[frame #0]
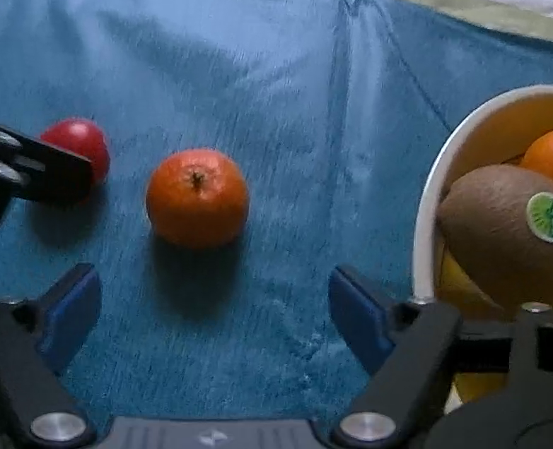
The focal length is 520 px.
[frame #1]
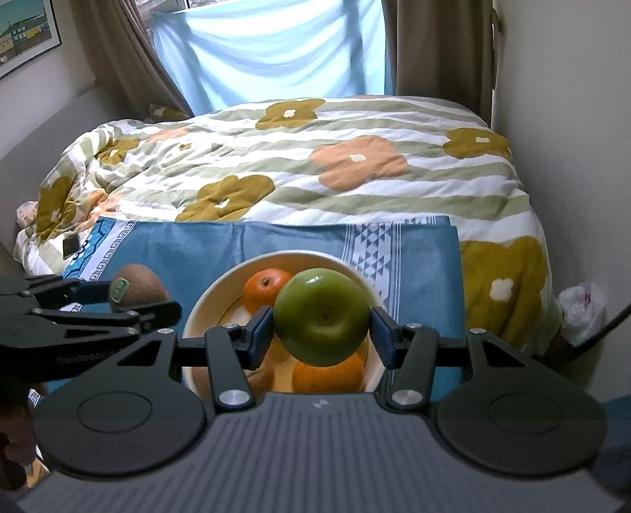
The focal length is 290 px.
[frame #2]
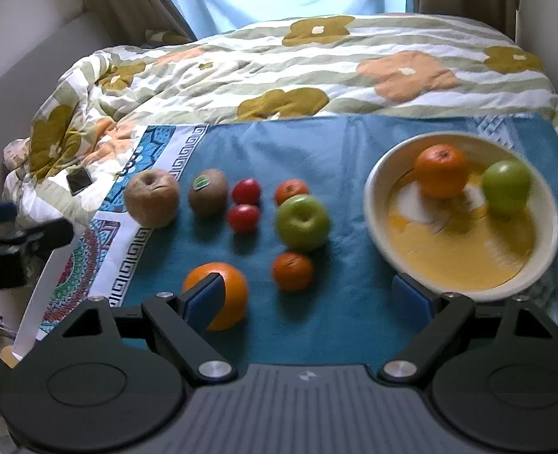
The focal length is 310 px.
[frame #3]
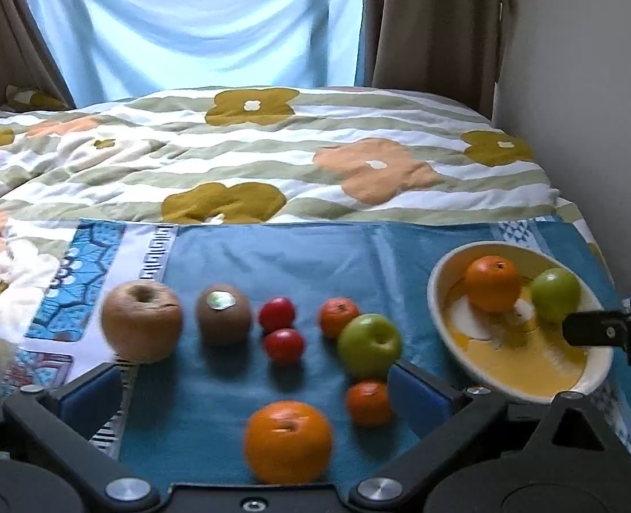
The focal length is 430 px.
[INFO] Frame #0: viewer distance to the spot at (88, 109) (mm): 228
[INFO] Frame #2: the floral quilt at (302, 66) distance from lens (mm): 881
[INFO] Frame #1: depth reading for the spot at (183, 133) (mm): 1135
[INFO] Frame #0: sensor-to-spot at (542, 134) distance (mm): 220
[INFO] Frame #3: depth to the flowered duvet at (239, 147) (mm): 1031
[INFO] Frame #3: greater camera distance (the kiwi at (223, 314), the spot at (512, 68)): spot at (512, 68)
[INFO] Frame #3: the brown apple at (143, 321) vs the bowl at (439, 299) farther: bowl
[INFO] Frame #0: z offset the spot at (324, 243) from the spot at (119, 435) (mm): 151
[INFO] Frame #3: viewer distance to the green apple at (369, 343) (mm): 317
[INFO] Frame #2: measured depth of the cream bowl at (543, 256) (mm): 205
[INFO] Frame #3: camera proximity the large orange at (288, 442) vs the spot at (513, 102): large orange at (288, 442)
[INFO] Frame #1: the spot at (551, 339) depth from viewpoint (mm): 501
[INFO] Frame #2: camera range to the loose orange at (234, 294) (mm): 257
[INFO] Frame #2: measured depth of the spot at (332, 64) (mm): 851
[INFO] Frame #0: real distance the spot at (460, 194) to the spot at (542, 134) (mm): 80
